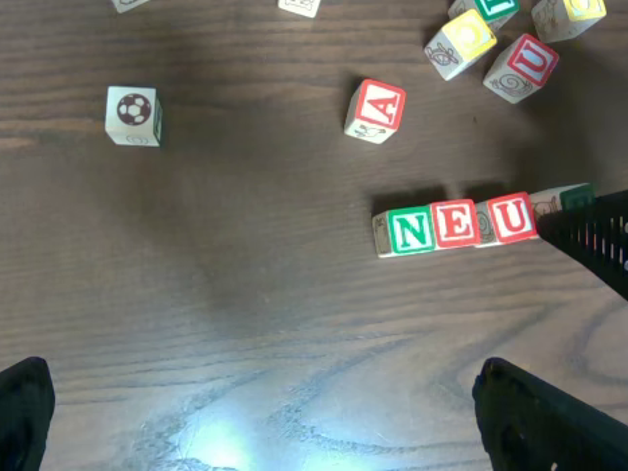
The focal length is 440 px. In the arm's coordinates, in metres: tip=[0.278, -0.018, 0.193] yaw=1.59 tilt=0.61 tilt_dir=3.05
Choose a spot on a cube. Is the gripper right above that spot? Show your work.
Cube: at (464, 39)
Spot straight below the gripper: (233, 325)
Gap right in the picture ≈ 0.154 m
Gap up in the picture ≈ 0.194 m
Picture right, in the arm's axes = (cos(yaw), sin(yaw)) = (cos(1.59), sin(1.59)) = (-0.019, 1.000)
Picture up, in the arm's axes = (-sin(yaw), cos(yaw)) = (-1.000, -0.019)
Move = gap right × picture right + gap up × picture up = 0.154 × (-0.019, 1.000) + 0.194 × (-1.000, -0.019) = (-0.197, 0.150) m
Target = tip + move = (0.278, -0.018) + (-0.197, 0.150) = (0.081, 0.132) m
Length of the move = √((-0.197)² + 0.150²) = 0.248 m
Lined up (within 0.02 m)? 0.248 ≥ 0.02, so no
